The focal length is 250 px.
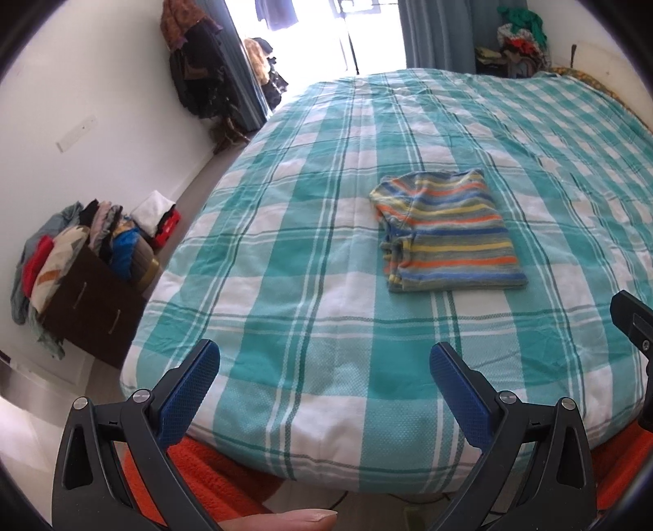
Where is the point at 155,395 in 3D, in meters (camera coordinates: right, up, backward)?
(-0.057, -0.043, -0.065)

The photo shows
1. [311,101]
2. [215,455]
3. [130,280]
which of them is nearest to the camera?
[215,455]

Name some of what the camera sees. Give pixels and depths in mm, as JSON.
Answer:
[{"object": "folded striped shirt", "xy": [447, 239], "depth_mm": 314}, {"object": "checked bedspread", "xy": [285, 286], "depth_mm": 360}]

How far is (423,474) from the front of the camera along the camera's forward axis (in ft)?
0.552

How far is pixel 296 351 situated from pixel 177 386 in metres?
0.219

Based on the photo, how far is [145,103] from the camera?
1240 mm

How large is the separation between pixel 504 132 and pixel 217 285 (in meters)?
0.821

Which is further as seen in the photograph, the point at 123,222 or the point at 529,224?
the point at 123,222

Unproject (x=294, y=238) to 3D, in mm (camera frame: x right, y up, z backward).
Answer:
(-48, 54, -418)

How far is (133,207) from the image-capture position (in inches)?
52.99

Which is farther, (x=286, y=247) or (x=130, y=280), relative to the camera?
(x=130, y=280)

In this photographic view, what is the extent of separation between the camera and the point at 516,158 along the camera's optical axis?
1.386ft

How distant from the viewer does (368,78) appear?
1065 millimetres

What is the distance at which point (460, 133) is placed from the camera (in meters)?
0.524

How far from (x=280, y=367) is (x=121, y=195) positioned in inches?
67.75

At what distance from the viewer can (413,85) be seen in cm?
86.5

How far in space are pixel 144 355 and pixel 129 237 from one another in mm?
1079

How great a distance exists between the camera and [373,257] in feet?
1.162
